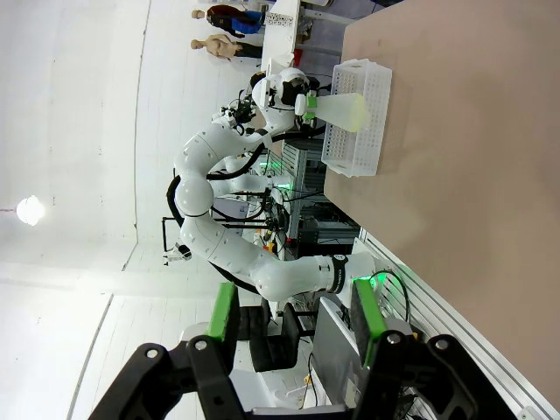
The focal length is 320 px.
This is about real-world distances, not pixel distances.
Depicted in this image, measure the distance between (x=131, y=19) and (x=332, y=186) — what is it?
15.856 feet

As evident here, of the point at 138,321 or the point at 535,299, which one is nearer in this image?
the point at 535,299

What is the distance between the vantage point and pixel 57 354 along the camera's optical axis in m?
2.47

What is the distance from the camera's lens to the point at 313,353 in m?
1.33

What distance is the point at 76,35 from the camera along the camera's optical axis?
3.72 meters

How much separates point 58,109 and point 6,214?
7.177 feet

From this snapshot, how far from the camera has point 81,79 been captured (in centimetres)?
399.5

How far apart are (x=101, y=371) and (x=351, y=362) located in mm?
2710

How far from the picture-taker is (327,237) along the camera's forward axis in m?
2.33

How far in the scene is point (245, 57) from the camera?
4.58m

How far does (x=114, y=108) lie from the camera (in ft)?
14.12

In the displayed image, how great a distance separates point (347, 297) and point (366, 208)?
0.32 meters

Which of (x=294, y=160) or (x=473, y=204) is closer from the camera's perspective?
(x=473, y=204)

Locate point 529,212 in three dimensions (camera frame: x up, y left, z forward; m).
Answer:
(0.002, -0.342, 0.345)

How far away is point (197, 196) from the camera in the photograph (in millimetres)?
833

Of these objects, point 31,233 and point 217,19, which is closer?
point 217,19

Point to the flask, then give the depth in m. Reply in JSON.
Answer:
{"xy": [346, 110], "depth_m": 0.750}

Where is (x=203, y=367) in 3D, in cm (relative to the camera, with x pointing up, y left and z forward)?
(-5.5, 2.8, 10.2)
